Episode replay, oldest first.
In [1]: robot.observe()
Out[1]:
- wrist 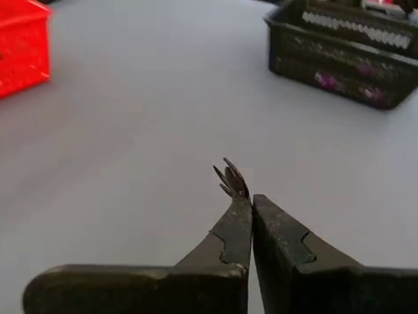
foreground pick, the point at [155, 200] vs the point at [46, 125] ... point at [155, 200]
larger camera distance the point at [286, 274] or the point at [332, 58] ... point at [332, 58]
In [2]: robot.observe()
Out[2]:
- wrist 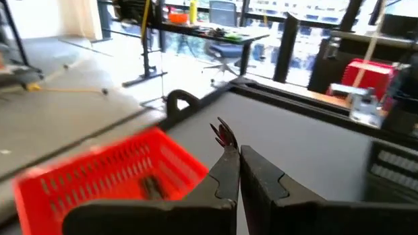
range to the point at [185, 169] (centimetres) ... 25.3
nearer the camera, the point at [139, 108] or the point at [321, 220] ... point at [321, 220]
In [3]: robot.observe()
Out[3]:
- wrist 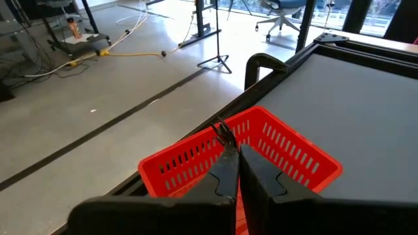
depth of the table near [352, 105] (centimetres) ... 32.7
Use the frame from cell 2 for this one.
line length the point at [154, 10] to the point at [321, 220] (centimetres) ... 226.2
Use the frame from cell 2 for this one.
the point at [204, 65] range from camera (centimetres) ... 335.6
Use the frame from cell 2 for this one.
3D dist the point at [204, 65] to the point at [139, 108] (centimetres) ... 147.2
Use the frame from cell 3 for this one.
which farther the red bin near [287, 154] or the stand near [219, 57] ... stand
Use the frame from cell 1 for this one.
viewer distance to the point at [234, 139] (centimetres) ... 21.4
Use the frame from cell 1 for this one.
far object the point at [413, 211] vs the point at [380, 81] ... point at [380, 81]
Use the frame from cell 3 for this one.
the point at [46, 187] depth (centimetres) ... 119.9
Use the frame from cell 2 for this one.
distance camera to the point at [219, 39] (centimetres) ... 175.0
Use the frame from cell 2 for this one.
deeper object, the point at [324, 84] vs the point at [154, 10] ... point at [324, 84]
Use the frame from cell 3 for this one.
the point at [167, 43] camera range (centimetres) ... 276.9
